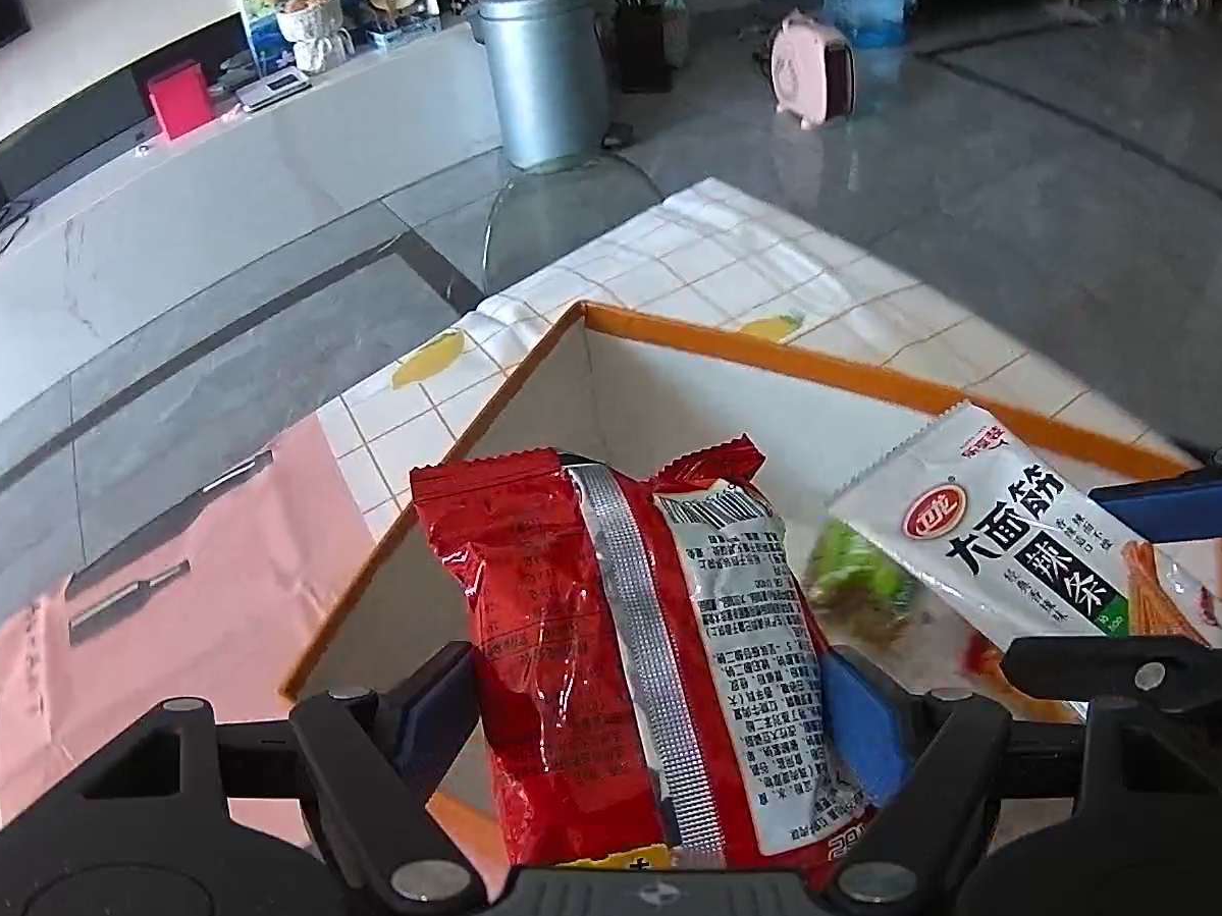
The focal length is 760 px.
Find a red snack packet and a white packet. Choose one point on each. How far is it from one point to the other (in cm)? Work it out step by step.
Red snack packet: at (645, 633), depth ≈ 12.8 cm
White packet: at (962, 503), depth ≈ 18.9 cm
Difference in the image plane ≈ 8.5 cm
Depth difference = 18.9 - 12.8 = 6.1 cm
Distance = √(difference in the image plane² + depth difference²) = √(8.5² + 6.1²) = 10.5 cm
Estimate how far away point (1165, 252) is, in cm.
122.7
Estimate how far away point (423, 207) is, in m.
1.46
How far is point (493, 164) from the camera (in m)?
1.56
